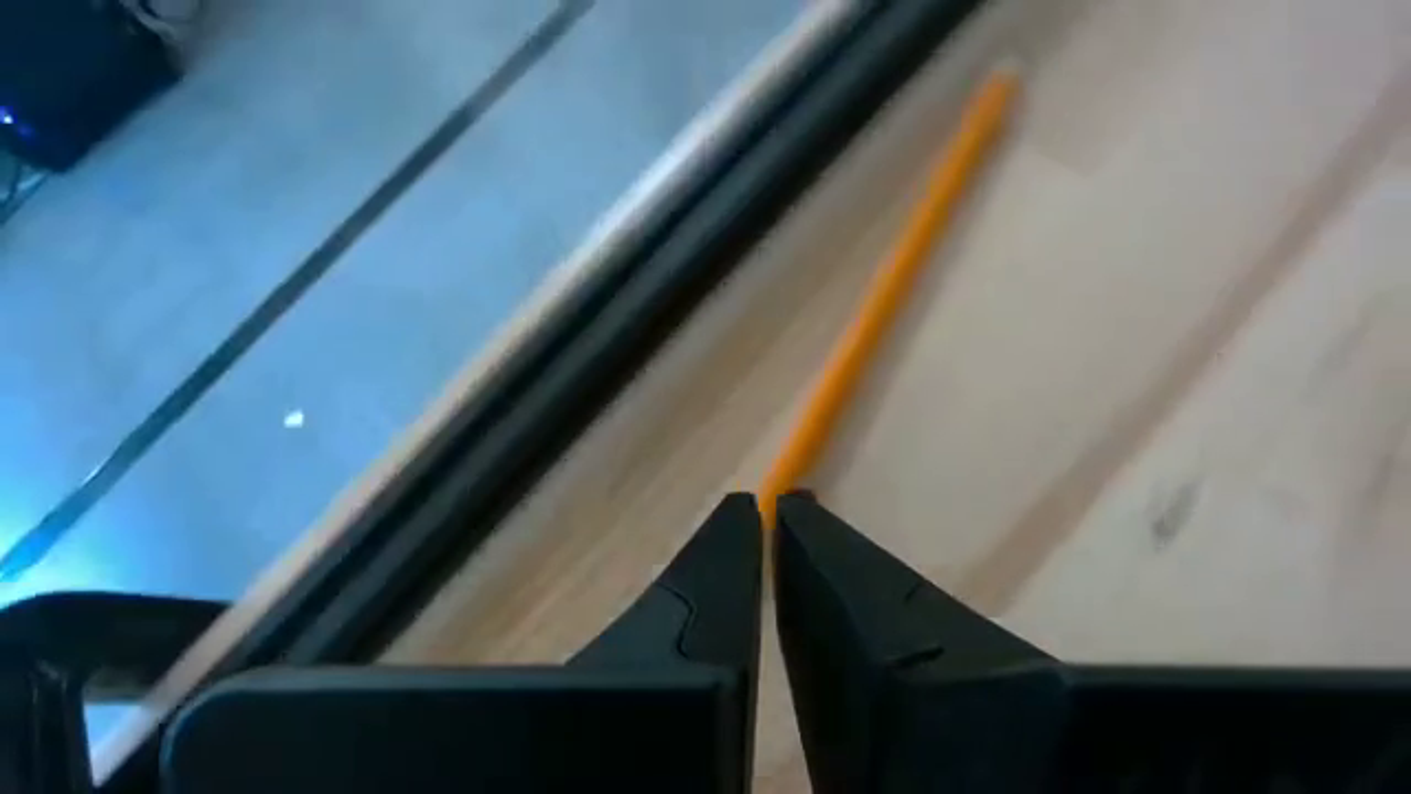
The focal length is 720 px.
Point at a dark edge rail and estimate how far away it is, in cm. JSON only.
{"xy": [424, 526], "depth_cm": 15.5}
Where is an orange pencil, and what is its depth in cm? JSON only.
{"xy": [982, 120], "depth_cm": 16.6}
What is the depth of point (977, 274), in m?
0.155
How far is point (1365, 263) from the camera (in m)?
0.133
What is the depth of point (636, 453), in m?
0.164
